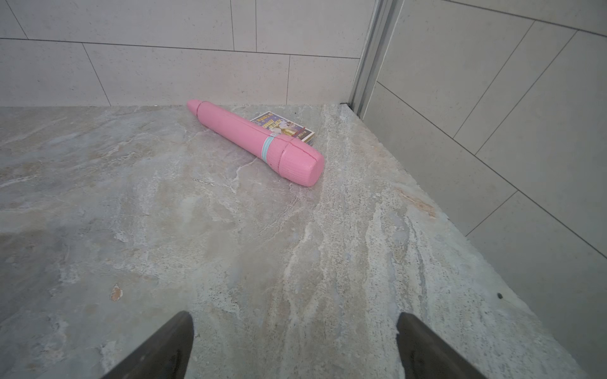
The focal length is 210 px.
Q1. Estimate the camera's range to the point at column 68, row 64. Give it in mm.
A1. 306

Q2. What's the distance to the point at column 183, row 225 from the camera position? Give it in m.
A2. 0.210

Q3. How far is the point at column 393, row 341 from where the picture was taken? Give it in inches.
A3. 6.3

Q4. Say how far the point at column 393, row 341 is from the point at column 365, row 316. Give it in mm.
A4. 24

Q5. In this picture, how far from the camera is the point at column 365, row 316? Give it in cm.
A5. 17.1

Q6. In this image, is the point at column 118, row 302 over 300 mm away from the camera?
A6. No

